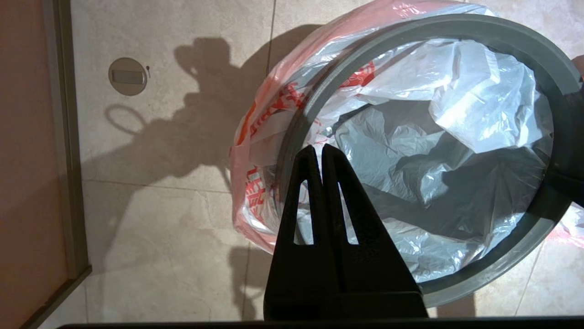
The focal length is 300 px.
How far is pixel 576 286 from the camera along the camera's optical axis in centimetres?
64.1

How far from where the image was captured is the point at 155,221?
55.1cm

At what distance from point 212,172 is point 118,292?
0.32 metres

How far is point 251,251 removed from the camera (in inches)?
22.62

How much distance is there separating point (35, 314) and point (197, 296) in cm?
25.2

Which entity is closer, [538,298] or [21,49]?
[21,49]

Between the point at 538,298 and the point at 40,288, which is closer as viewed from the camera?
the point at 40,288

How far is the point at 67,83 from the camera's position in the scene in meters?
0.47

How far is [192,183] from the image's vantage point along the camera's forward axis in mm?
536

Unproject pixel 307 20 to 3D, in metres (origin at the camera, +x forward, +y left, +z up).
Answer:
(0.482, -0.025, 0.234)

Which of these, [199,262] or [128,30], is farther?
[199,262]

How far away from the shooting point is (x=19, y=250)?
16.02 inches

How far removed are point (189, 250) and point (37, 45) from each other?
0.40 meters

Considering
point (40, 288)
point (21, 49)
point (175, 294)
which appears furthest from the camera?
point (175, 294)

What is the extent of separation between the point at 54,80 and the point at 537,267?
3.175 feet

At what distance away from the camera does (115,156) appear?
51.9 centimetres

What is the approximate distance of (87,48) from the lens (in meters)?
0.48

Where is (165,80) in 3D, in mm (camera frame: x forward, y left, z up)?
(497, 214, 142)

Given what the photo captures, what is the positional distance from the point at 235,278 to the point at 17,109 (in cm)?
43.8

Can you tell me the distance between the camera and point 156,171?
52.9 centimetres

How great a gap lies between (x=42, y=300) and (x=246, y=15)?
22.38 inches

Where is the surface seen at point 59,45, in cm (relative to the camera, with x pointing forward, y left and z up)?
(44.6, 35.6, 18.2)

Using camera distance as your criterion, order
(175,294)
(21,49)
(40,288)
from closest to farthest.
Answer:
(21,49)
(40,288)
(175,294)
